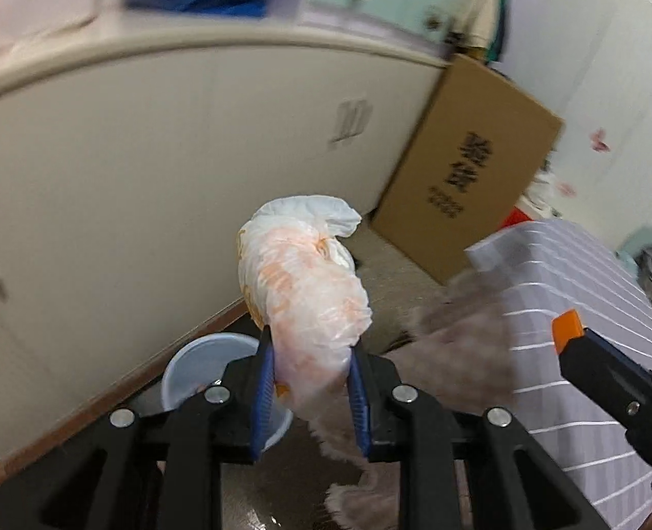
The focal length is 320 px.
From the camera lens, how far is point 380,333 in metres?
1.038

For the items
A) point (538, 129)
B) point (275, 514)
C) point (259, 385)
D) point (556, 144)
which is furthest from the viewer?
point (556, 144)

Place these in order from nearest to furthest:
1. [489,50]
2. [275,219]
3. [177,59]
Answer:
[275,219]
[177,59]
[489,50]

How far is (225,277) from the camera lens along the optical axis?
72.6 centimetres

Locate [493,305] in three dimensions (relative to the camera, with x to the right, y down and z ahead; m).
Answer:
(0.158, 0.038, 0.263)

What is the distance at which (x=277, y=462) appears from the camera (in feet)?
2.249

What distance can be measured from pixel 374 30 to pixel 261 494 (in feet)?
3.962

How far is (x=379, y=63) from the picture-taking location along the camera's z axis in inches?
23.33

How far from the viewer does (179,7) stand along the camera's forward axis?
0.338m

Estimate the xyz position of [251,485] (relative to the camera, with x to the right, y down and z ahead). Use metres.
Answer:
(-0.175, 0.551, 0.626)

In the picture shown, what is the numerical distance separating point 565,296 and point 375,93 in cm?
62.7

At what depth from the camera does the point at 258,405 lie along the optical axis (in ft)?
0.256

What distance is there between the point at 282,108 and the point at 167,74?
0.235 m

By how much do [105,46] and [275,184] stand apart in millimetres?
453

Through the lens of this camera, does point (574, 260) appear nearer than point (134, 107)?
No

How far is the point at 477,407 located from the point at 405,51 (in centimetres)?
79.1

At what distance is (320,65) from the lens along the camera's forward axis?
1.529 feet

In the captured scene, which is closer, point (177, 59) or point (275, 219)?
point (275, 219)

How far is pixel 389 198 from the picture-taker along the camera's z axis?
126.8 cm

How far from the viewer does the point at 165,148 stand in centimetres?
35.0

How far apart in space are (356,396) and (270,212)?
11.0 centimetres

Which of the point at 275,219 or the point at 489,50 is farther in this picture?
the point at 489,50

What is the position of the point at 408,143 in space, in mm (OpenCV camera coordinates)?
(326, -465, 1122)
